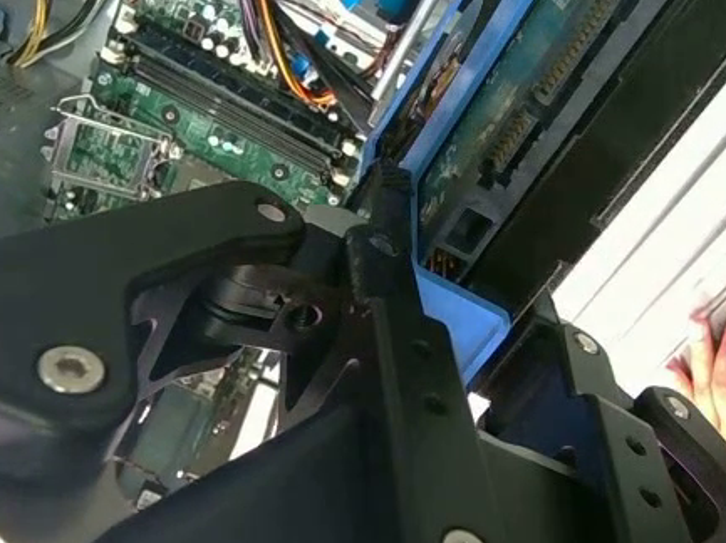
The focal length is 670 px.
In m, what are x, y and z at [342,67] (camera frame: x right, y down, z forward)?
(-0.010, -0.105, 0.344)

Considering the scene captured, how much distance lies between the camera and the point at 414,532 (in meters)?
0.065

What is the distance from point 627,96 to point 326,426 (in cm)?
7.6

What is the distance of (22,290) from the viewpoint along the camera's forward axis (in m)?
0.076

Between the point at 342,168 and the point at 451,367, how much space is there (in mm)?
332

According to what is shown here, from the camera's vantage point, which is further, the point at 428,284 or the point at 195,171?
the point at 195,171

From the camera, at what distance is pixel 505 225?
0.422 feet

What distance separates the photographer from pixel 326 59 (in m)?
0.341

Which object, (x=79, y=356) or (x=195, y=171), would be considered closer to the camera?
(x=79, y=356)

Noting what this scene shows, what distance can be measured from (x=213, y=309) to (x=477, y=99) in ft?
0.236

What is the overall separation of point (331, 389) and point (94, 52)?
0.387 metres

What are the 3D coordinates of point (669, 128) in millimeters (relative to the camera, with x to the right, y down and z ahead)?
(53, -25, 111)

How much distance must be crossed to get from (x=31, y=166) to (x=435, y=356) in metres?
0.397

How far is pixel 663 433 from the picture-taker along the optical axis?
0.115 m

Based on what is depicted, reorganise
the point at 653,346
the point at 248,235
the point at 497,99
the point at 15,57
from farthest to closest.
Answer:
the point at 653,346
the point at 15,57
the point at 497,99
the point at 248,235

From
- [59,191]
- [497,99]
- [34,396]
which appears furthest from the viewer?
[59,191]

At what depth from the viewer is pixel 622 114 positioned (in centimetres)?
11.3

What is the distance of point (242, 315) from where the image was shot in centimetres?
11.2

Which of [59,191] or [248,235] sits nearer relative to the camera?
[248,235]

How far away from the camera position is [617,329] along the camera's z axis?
0.490 m

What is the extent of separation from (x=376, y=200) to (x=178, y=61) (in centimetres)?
28.8

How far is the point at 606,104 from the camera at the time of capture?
113 millimetres

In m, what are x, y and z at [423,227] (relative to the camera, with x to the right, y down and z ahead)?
(0.013, -0.009, 0.139)
